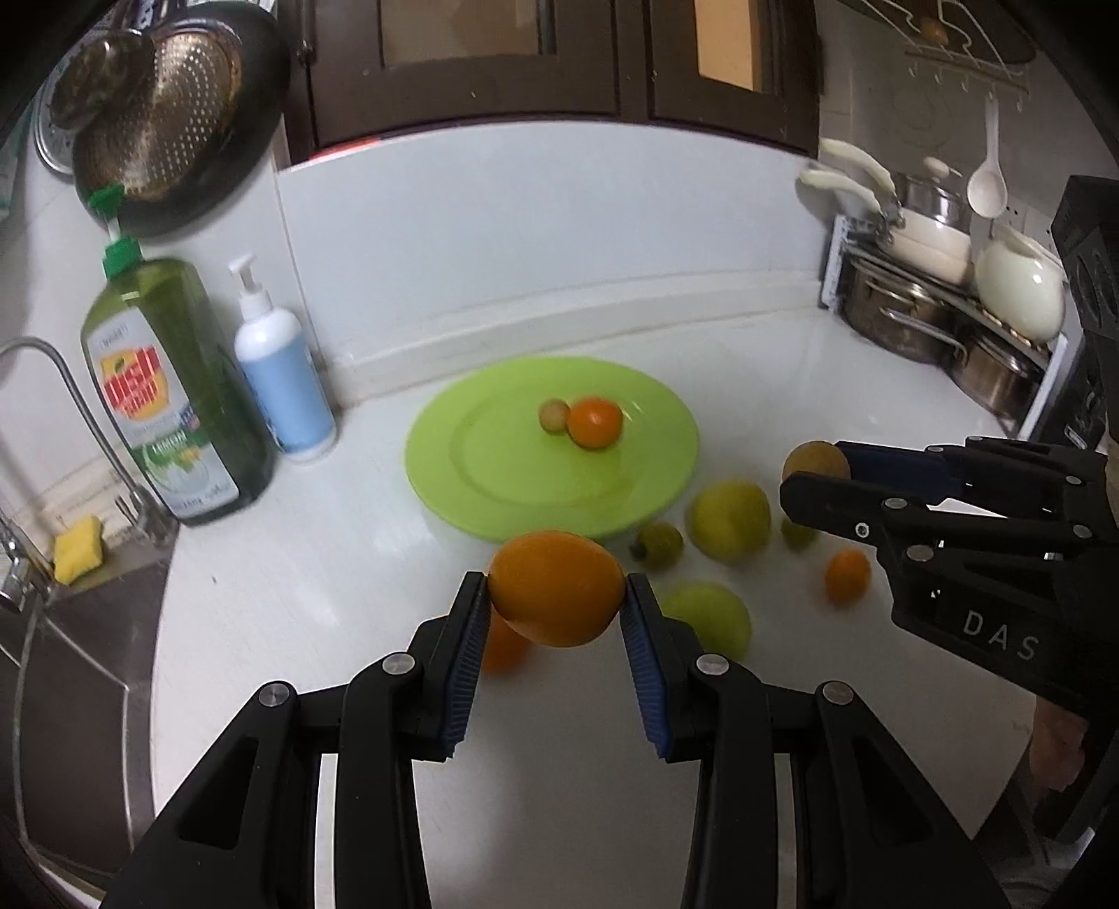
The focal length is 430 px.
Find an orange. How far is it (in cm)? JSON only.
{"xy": [557, 588], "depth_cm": 10.3}
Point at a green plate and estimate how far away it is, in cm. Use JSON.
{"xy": [483, 465], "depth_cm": 31.6}
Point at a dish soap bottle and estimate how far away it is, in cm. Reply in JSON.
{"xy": [270, 345], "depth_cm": 26.2}
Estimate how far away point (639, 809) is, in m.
0.149
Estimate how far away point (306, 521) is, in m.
0.289
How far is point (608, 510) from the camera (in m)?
0.267
